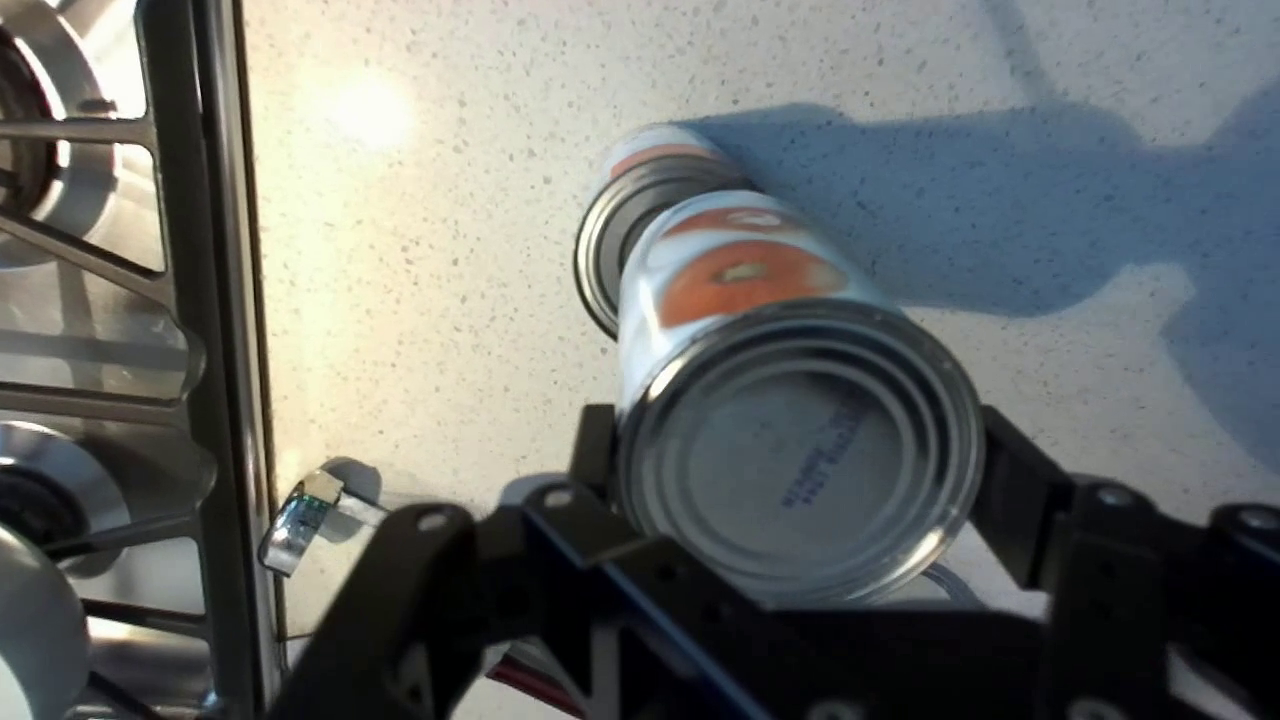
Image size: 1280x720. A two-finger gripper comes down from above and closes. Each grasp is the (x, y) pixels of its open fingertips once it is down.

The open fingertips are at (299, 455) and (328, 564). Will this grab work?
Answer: Yes

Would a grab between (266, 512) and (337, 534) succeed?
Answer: Yes

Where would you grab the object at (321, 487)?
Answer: [[269, 492], [344, 527]]

